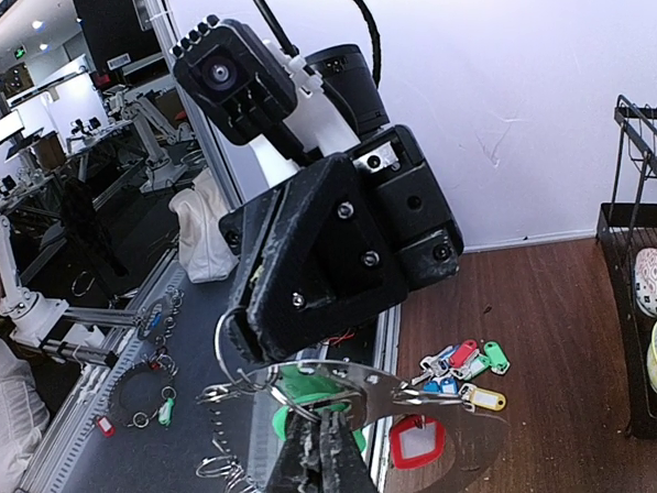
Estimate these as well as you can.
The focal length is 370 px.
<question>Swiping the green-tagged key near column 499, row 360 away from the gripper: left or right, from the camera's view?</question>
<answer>right</answer>
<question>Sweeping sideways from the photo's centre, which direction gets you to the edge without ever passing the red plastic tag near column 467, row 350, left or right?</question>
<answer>left</answer>
